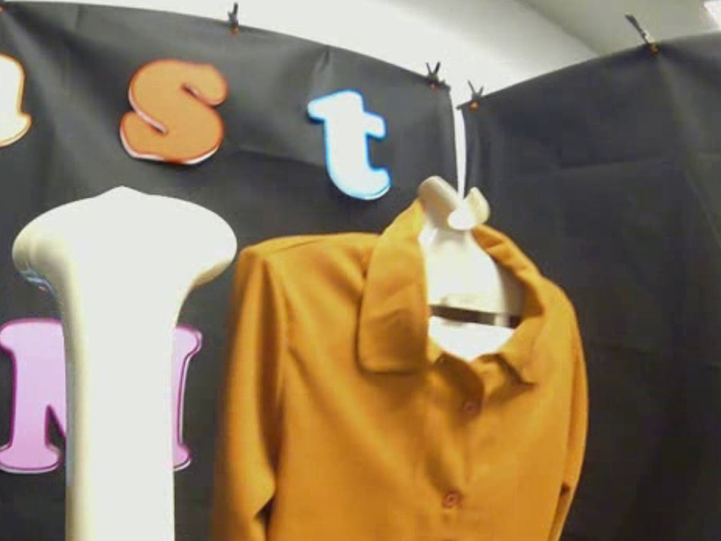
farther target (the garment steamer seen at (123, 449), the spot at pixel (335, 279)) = the spot at pixel (335, 279)
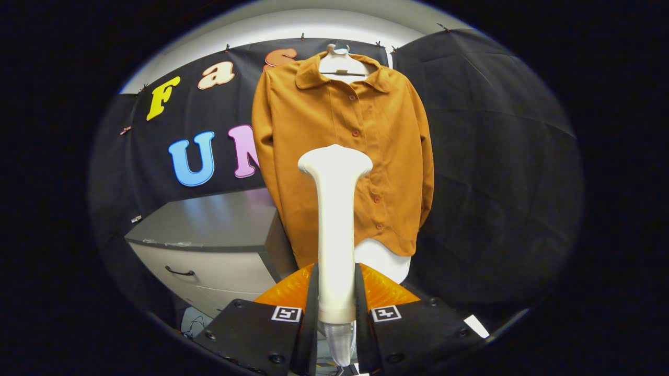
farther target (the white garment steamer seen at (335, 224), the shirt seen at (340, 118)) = the shirt
